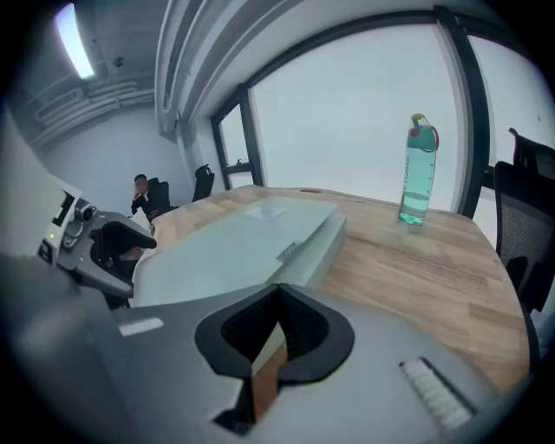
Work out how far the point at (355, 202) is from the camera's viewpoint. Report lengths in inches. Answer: approximately 16.9 inches
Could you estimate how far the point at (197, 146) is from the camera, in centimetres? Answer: approximately 170.0 centimetres
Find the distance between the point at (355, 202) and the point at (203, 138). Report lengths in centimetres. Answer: approximately 215.3 centimetres
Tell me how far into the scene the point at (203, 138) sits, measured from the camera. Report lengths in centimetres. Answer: approximately 159.1 centimetres
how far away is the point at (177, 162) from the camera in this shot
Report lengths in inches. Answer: approximately 80.5 inches
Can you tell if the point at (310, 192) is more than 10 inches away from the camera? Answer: yes
